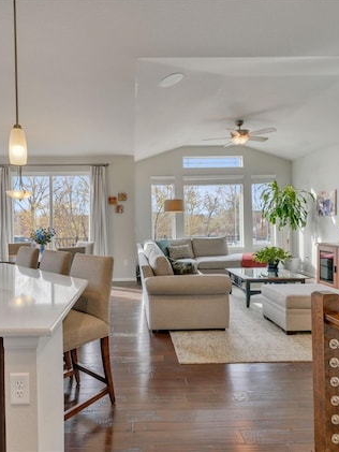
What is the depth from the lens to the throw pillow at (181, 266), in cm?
383.4
